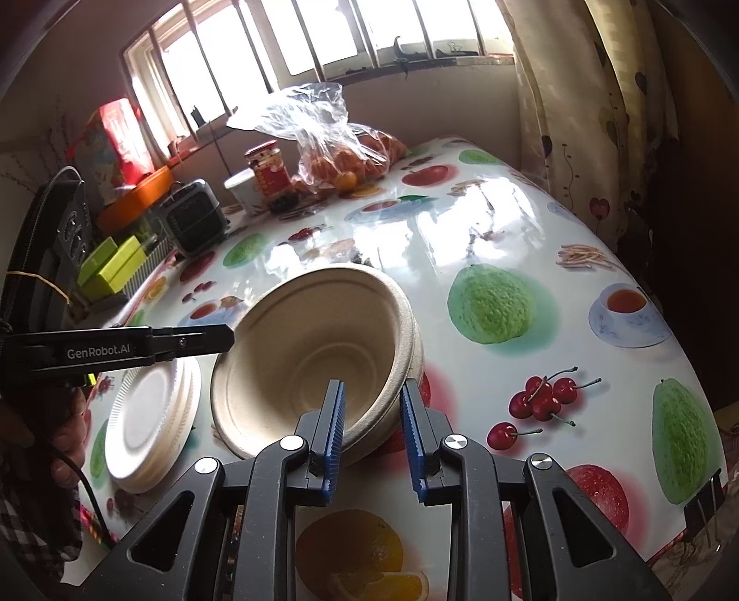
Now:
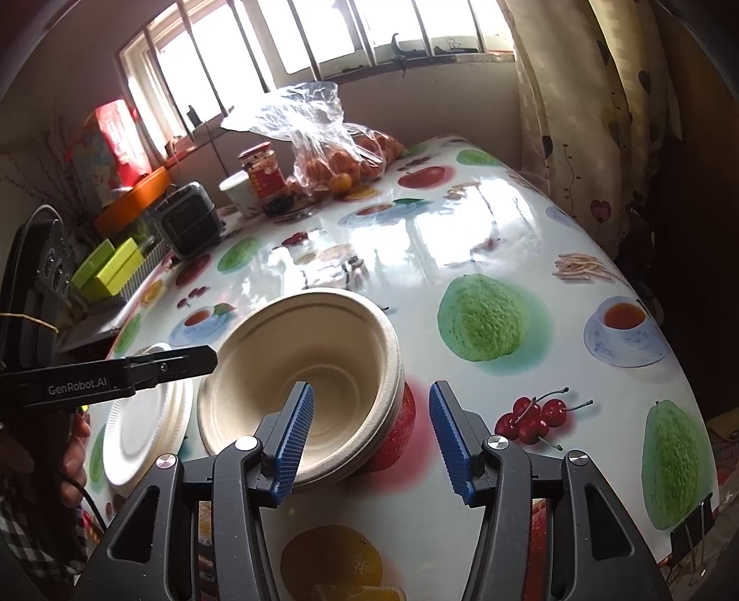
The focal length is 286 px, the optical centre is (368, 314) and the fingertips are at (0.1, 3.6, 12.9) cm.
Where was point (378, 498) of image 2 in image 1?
[396, 479]
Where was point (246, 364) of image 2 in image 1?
[259, 349]
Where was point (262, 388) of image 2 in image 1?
[276, 372]
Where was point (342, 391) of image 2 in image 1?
[358, 368]
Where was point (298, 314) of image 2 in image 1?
[311, 292]
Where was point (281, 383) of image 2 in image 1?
[295, 366]
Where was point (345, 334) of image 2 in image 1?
[359, 310]
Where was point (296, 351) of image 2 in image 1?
[310, 331]
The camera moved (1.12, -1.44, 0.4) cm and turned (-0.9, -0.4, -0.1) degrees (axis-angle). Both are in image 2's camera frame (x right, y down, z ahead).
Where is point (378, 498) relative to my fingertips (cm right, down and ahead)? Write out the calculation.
Match in image 1: (396, 479)
Lens distortion: too large to triangulate
Depth by eye ≈ 14.4 cm
Right of the camera ≈ 0.6 cm
Down from the camera ≈ 10.8 cm
From the fingertips = (right, down, depth) − fingertips = (0.6, 10.8, 14.4) − (0.1, 3.6, 12.9) = (0.5, 7.2, 1.5) cm
Between the fingers? no
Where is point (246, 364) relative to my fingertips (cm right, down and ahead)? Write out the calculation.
Match in image 1: (259, 349)
Lens distortion: too large to triangulate
Depth by eye ≈ 18.8 cm
Right of the camera ≈ -8.7 cm
Down from the camera ≈ 3.6 cm
From the fingertips = (right, down, depth) − fingertips = (-8.7, 3.6, 18.8) − (0.1, 3.6, 12.9) = (-8.8, 0.0, 5.9) cm
Between the fingers? no
